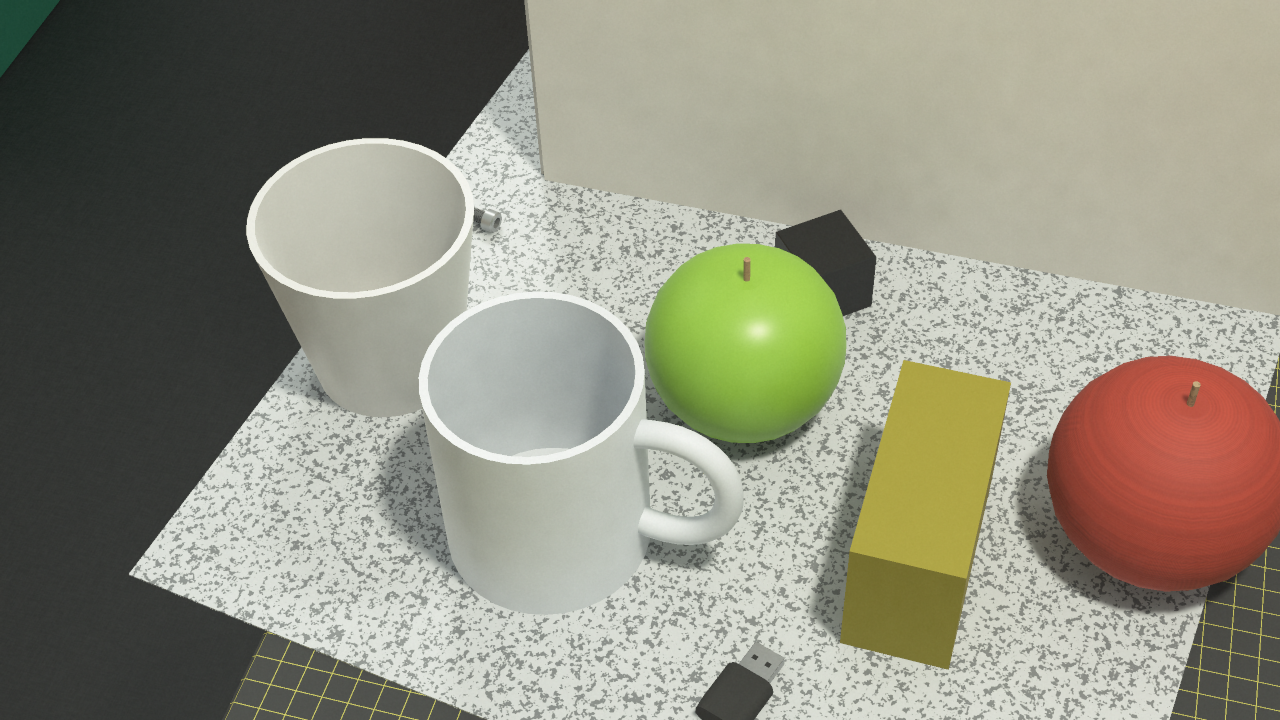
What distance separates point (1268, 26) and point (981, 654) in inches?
9.45

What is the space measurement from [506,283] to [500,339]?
0.12 meters

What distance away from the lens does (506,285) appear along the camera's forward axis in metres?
0.74

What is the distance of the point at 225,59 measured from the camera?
79.52 inches

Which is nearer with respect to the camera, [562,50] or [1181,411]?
[1181,411]

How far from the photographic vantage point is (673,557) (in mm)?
652

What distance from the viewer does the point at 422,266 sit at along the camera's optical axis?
2.343 ft

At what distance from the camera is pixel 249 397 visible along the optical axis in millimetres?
1694

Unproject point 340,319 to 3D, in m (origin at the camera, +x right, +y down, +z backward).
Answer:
(-0.107, -0.014, -0.640)

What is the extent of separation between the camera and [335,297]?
62.9 centimetres

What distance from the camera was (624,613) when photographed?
0.64m

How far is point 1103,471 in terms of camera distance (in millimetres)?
595

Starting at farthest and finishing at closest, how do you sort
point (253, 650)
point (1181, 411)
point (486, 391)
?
point (253, 650), point (486, 391), point (1181, 411)

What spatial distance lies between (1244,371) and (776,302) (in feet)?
0.65

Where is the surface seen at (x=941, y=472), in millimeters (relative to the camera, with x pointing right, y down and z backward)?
(102, 38, -603)

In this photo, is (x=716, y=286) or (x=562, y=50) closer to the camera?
(x=716, y=286)

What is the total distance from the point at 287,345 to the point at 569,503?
1.19m
